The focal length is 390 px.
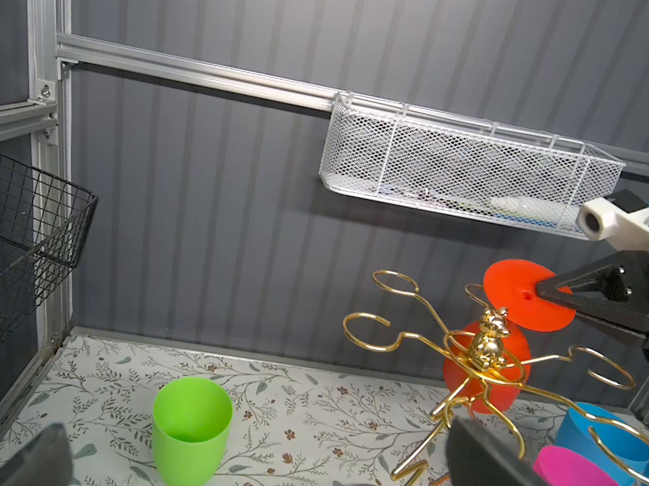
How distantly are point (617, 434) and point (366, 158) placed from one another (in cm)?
46.0

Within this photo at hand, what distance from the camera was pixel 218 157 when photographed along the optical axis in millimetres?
616

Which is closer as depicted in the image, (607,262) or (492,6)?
(607,262)

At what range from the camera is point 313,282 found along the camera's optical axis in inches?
28.92

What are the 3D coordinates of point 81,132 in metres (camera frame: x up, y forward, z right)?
(0.167, 0.563, -0.393)

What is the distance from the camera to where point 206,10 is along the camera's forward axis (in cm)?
53.1

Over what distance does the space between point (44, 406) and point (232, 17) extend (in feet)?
1.968

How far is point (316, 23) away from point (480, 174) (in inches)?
12.17

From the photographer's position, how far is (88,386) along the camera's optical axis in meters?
0.564

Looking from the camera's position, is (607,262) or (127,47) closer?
(607,262)

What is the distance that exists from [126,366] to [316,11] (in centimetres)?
61.2

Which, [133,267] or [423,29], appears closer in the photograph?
[423,29]

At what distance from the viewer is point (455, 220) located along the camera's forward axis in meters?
0.726

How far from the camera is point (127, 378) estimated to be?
1.971 ft

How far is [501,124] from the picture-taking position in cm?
65.3

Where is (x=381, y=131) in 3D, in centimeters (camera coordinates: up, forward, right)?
(13.5, 51.3, 6.9)

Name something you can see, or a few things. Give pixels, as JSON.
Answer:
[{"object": "green glass", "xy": [191, 432]}, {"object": "orange-red wine glass", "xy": [514, 296]}, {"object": "gold wire wine glass rack", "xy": [484, 349]}]

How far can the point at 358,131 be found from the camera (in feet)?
1.675
